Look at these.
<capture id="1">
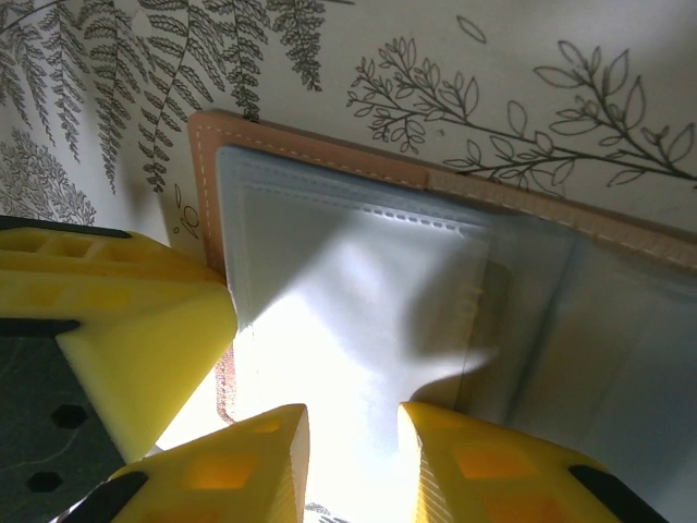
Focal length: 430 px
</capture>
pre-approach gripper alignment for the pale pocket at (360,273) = Right by 1 mm, up by 32 mm.
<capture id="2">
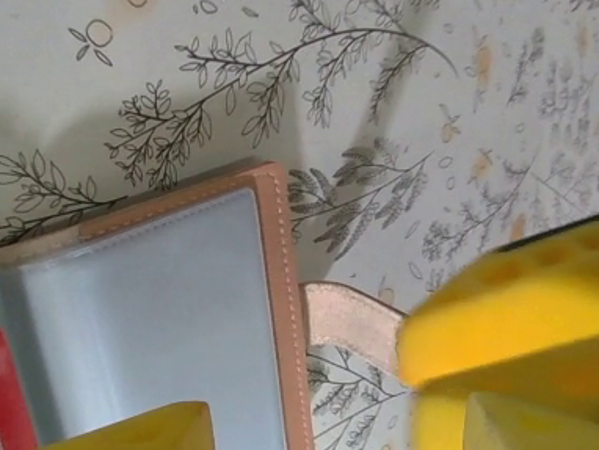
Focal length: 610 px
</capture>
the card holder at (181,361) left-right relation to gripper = Left.
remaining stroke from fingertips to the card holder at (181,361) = 43 mm.
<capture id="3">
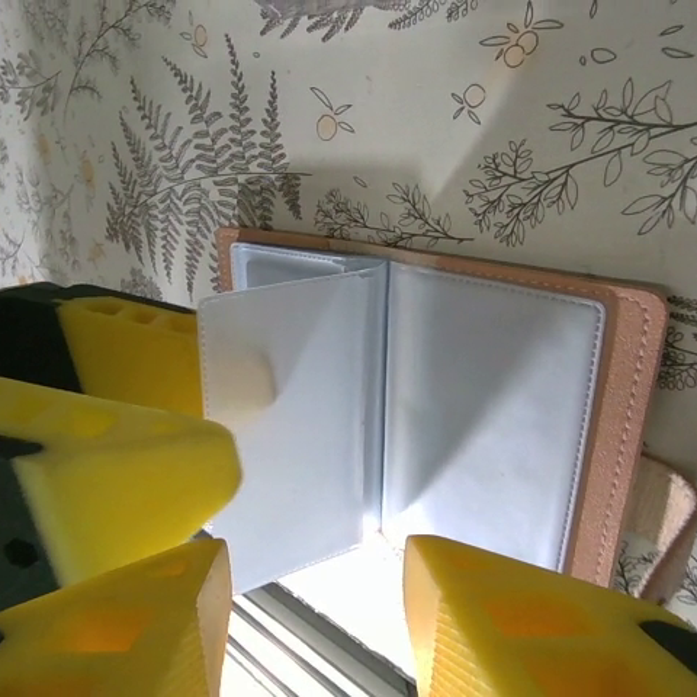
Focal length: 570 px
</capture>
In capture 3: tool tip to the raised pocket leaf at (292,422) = 70 mm.
